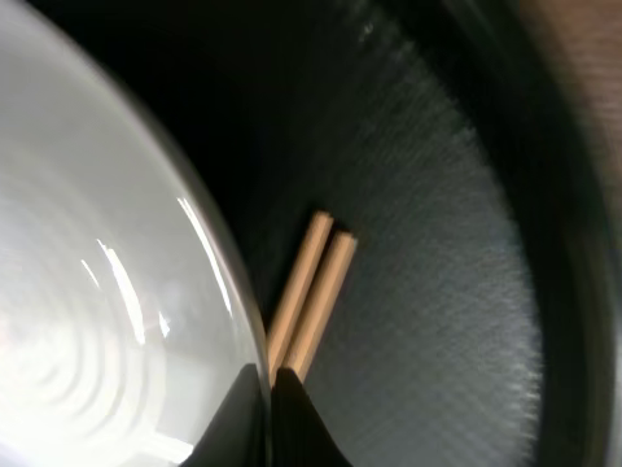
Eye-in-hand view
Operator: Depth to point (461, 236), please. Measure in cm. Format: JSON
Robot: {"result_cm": 11.1}
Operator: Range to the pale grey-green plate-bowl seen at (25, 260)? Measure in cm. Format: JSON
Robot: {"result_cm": 10.7}
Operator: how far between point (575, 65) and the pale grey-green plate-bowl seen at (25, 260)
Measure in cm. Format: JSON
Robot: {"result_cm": 14.5}
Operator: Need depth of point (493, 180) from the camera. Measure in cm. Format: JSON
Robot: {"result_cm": 10.5}
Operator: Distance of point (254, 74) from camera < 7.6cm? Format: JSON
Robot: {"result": false}
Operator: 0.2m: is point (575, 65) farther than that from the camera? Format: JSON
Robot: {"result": false}
